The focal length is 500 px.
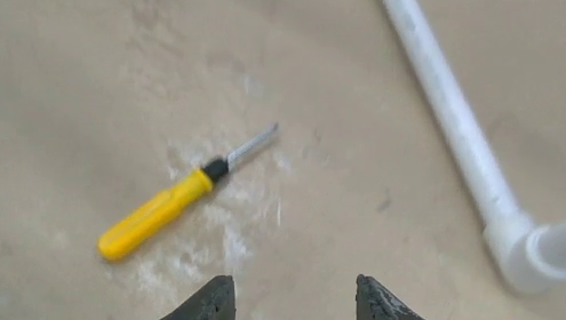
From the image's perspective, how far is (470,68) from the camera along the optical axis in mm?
410

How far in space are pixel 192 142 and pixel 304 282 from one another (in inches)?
5.10

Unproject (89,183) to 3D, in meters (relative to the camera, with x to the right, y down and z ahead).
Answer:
(-0.132, 0.017, 0.343)

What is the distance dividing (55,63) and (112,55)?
0.043 meters

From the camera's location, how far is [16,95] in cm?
37.5

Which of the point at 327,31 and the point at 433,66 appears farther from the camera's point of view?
the point at 327,31

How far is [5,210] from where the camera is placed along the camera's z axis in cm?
33.1

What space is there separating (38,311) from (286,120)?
0.209m

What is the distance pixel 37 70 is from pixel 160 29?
0.322ft

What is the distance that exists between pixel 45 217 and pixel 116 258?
0.200 ft

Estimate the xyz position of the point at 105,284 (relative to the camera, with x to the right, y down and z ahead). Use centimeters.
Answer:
(-11.2, 7.8, 31.1)

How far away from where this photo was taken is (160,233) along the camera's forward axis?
0.329m

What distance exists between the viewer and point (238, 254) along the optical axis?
0.324 meters

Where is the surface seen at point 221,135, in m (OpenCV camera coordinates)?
(-0.045, -0.017, 0.367)

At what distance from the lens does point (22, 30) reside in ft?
1.327

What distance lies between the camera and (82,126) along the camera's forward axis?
0.365 metres

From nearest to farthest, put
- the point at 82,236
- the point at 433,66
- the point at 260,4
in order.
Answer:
the point at 82,236
the point at 433,66
the point at 260,4

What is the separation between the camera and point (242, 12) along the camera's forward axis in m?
0.426

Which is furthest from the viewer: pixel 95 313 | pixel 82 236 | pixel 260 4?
pixel 260 4

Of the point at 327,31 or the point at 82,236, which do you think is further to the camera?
the point at 327,31

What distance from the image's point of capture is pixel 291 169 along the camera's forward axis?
0.356 m
